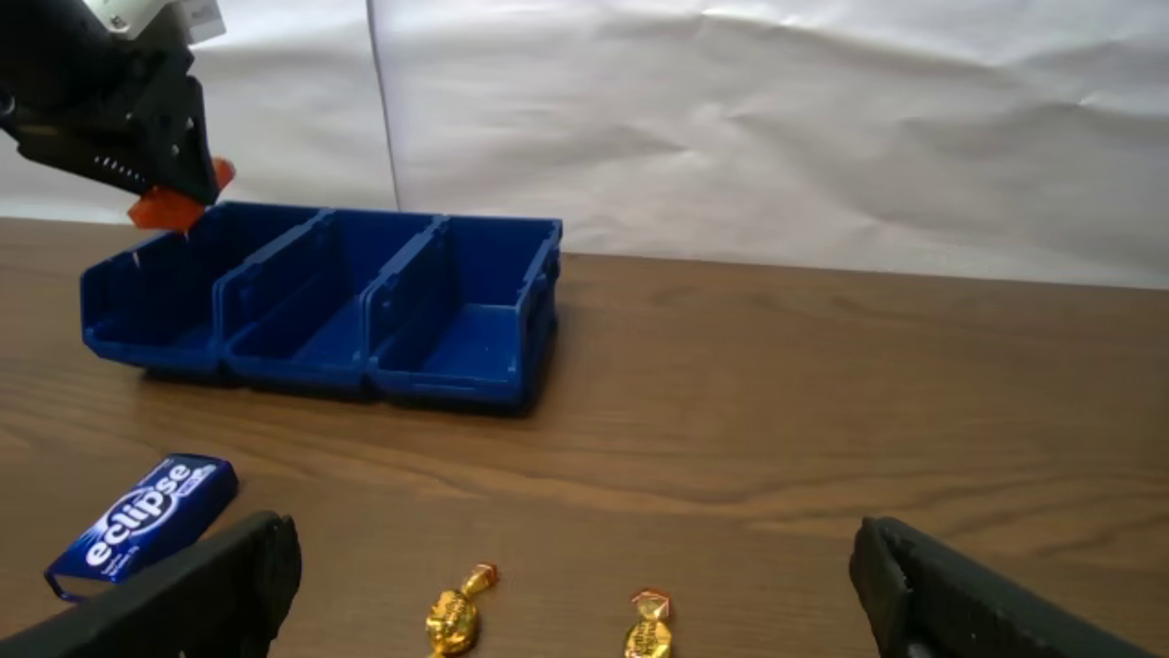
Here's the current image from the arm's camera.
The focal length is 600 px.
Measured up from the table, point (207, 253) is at 54 mm.
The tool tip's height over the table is 173 mm.
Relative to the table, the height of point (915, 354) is 0 mm.
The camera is 250 mm above the table.
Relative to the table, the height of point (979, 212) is 68 mm.
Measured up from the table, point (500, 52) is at 189 mm.
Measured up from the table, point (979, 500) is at 0 mm.
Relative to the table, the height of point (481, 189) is 64 mm.
